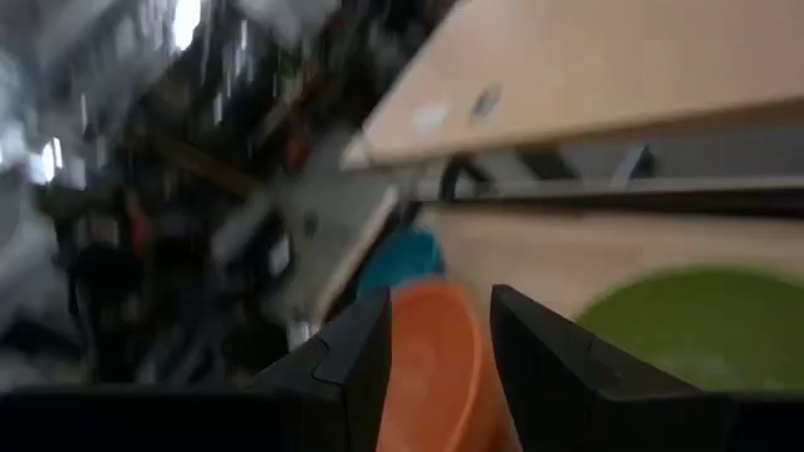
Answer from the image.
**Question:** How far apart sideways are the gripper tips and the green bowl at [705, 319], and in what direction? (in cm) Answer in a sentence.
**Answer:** For the fingers to line up with the green bowl at [705, 319], the hand should shift 18.2 cm to the right.

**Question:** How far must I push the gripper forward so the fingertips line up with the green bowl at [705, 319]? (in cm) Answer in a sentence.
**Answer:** Measured along the approach axis, the fingertips are short of the green bowl at [705, 319] by 12.8 cm.

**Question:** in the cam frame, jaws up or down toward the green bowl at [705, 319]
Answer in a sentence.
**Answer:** To aim directly at the green bowl at [705, 319], the end effector must shift, in its own camera frame, down.

